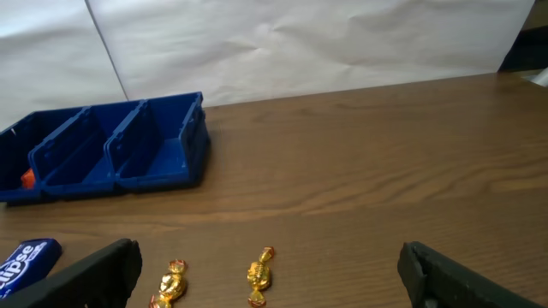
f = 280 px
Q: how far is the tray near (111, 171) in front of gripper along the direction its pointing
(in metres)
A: 0.229 m
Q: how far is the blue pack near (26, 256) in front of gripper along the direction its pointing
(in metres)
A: 0.124 m
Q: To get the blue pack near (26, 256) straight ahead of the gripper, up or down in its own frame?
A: down
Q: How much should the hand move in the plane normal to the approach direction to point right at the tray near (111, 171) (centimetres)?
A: left 21.1 cm, down 11.3 cm
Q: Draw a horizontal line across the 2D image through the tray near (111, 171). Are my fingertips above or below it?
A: below
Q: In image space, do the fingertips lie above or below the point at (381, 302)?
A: above
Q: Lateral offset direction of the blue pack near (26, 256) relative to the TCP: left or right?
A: left
